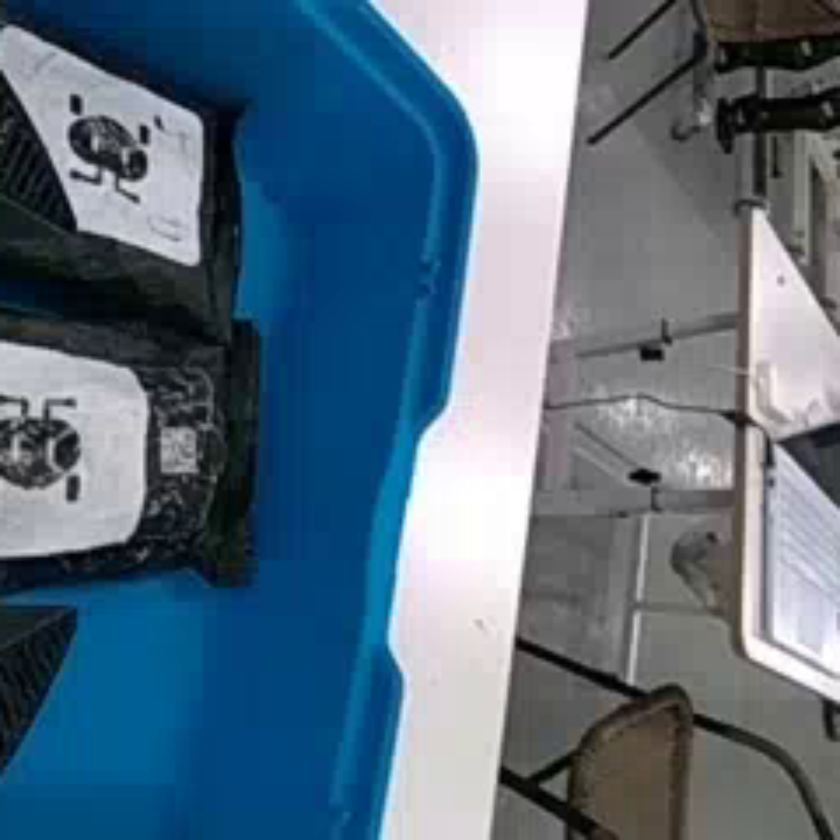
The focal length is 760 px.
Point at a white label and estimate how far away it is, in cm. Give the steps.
Pixel: (15, 418)
Edges: (14, 559), (23, 349)
Apparent size = √((23 − 14)² + (559 − 349)²) = 210 px
Physical size ≈ 5.5 cm
Depth = focal length × physical size ÷ apparent size = 760 × 5.5 ÷ 210 = 19.9 cm
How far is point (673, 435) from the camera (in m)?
2.504
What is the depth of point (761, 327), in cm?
97.6
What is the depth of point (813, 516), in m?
1.025
